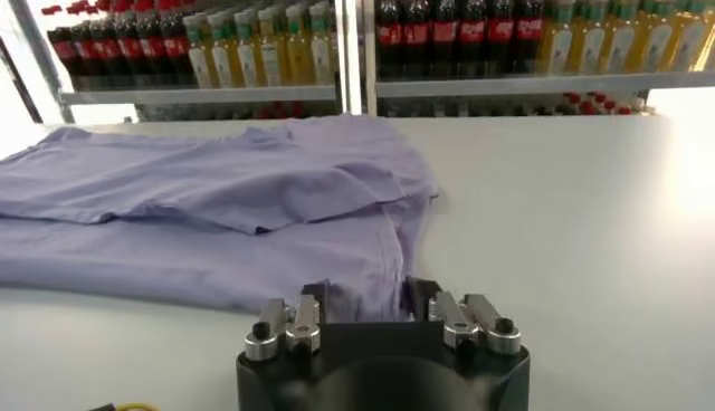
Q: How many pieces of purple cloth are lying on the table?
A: There is one piece of purple cloth on the table.
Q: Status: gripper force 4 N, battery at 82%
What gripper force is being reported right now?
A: The reported gripper force is 4 N.
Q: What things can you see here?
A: Purple cloth, white table, bottled drinks, shelves, black gripper
Q: Work out how far the spot at pixel 177,114 is from the camera's viewpoint. Give it in cm.
A: 133.0
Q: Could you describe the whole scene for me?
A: A light purple cloth lies loosely folded on a white table, with a black gripper reaching toward its near edge. Behind the table, brightly lit shelves hold rows of bottles, some dark with red caps and labels and others filled with a yellowish drink.
